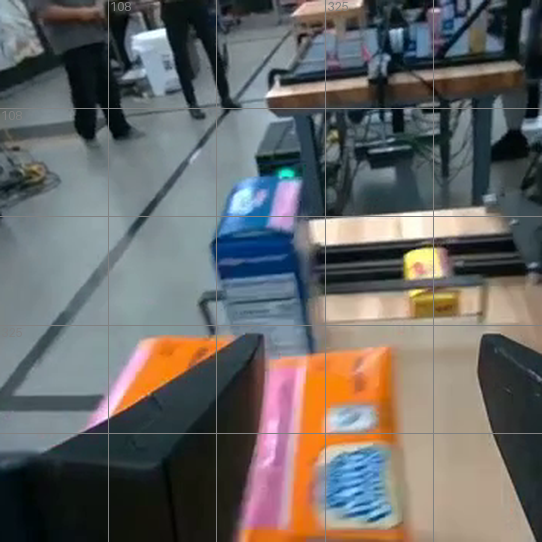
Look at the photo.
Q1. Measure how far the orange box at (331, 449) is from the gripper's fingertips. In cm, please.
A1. 3.5 cm away.

